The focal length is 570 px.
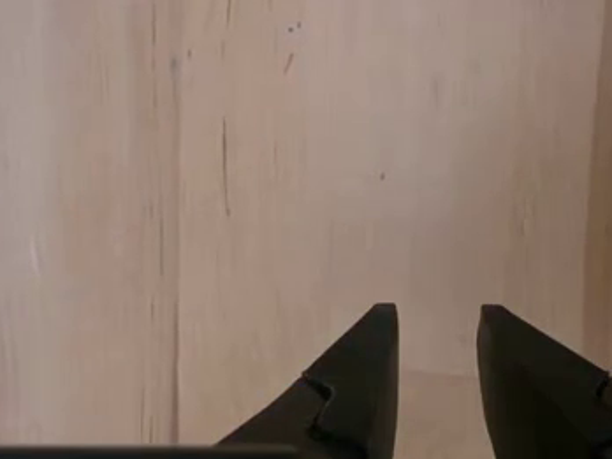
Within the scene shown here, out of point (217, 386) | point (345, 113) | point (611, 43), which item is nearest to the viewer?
point (611, 43)

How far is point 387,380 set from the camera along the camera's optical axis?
0.265ft

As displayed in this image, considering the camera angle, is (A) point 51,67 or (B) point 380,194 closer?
(B) point 380,194

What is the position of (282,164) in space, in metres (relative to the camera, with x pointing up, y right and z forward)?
(0.018, -0.006, 0.157)

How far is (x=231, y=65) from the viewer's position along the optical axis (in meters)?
0.160

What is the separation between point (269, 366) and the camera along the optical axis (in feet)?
0.542

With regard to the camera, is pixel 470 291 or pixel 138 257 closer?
pixel 470 291

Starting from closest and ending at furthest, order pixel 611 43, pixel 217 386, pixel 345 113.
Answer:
pixel 611 43 → pixel 345 113 → pixel 217 386

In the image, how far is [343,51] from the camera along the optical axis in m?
0.148

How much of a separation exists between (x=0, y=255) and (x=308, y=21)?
0.401 ft

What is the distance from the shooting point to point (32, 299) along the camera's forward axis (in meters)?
0.192

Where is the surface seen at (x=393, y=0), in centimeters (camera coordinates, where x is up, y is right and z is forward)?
(5.8, 2.2, 14.2)

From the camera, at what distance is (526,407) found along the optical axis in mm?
78

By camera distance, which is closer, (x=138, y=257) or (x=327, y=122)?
(x=327, y=122)

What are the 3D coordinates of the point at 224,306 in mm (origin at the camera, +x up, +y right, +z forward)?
(-22, -23, 168)

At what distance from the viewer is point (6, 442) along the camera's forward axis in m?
0.202

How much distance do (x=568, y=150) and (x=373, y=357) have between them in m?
0.083

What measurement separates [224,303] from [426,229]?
0.062 metres

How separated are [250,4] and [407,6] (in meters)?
0.043

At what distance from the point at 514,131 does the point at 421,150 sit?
0.078 feet

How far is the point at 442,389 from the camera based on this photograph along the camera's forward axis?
0.148 meters

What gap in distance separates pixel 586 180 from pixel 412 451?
85 millimetres

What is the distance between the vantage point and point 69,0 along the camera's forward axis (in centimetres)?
17.5
